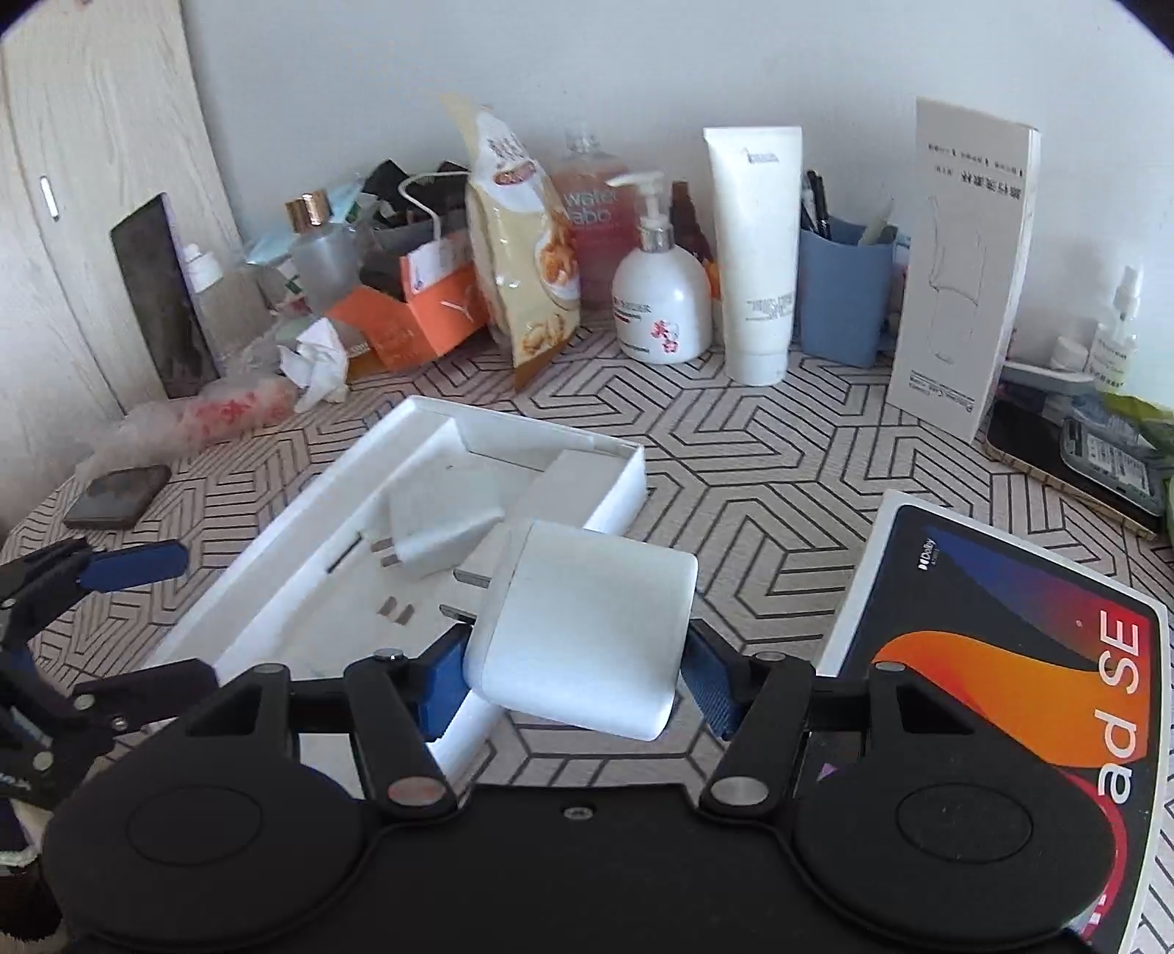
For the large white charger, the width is 4.9 cm.
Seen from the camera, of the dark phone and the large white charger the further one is the dark phone.
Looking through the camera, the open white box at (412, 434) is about 33.5 cm away.
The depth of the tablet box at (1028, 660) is 15.2 cm.
